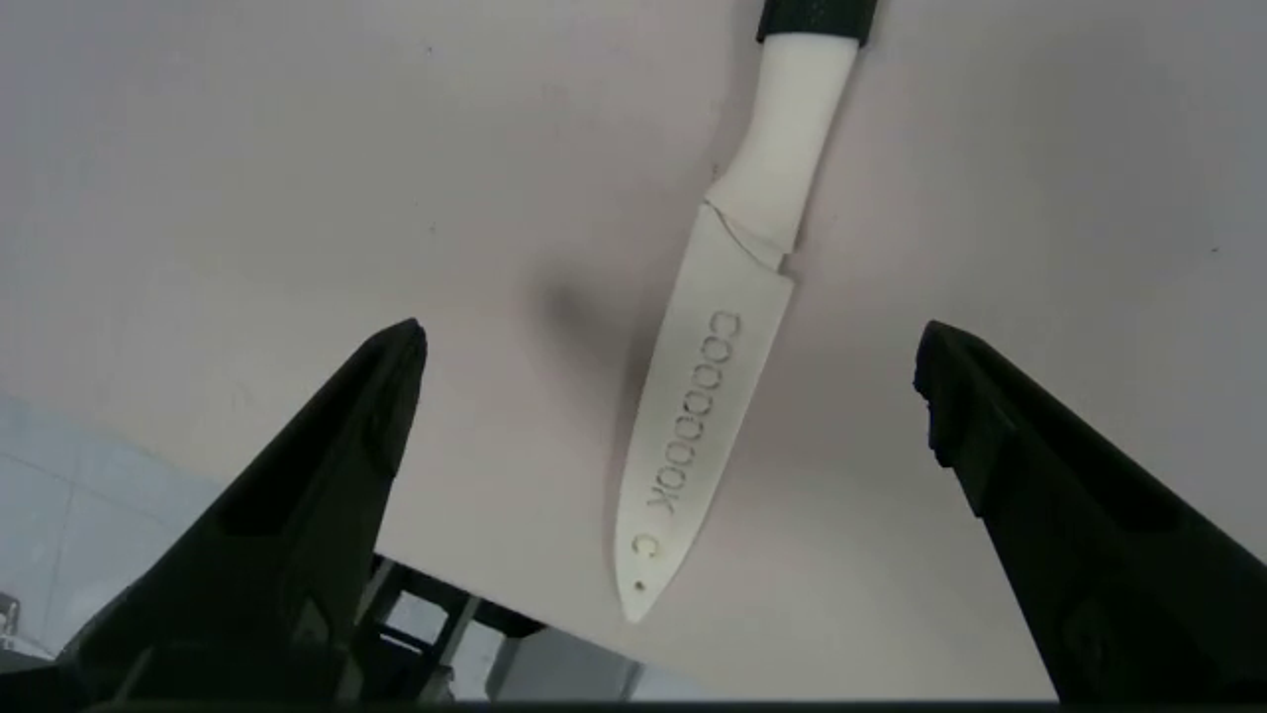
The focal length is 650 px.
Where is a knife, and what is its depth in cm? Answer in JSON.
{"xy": [733, 290], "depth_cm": 14.6}
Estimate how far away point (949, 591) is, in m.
0.162
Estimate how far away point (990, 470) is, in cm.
9.8
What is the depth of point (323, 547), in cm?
7.8
